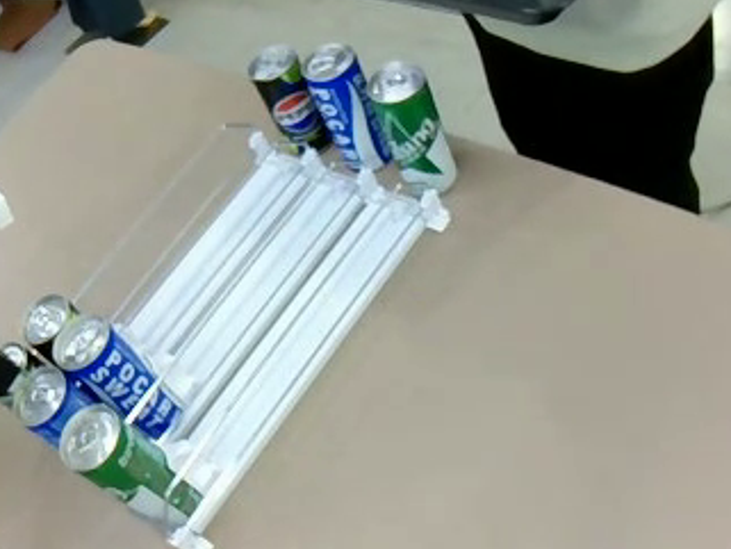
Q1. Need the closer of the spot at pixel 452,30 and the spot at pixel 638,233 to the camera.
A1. Looks like the spot at pixel 638,233.

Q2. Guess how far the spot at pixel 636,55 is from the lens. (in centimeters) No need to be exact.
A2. Depth: 87 cm.

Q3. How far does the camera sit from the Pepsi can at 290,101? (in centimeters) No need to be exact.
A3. It's about 79 cm away.

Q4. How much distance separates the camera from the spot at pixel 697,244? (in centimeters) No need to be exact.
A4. Roughly 66 cm from the viewpoint.

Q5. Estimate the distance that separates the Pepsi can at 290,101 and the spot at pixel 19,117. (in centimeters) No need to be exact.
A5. It comes to 55 cm.

